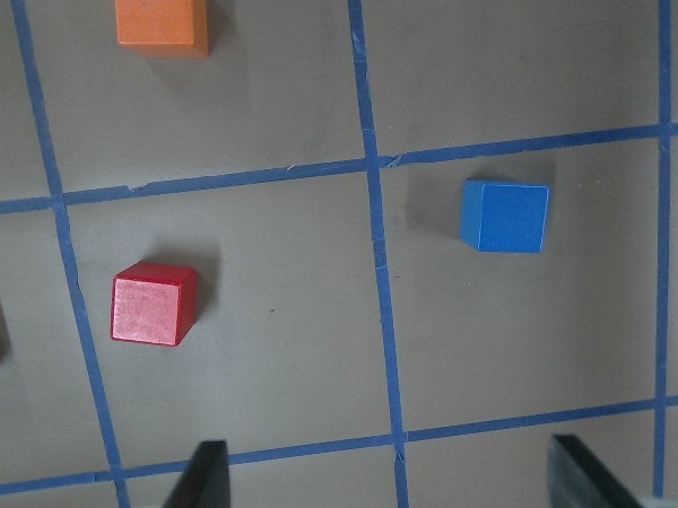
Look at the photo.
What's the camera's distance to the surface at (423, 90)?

Depth: 40.3 cm.

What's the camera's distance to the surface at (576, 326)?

Depth: 44.4 cm.

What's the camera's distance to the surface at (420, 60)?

Depth: 39.8 cm.

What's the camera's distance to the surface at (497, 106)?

Depth: 40.7 cm.

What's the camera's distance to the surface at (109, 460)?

Depth: 45.2 cm.

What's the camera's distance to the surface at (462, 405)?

Depth: 45.4 cm.

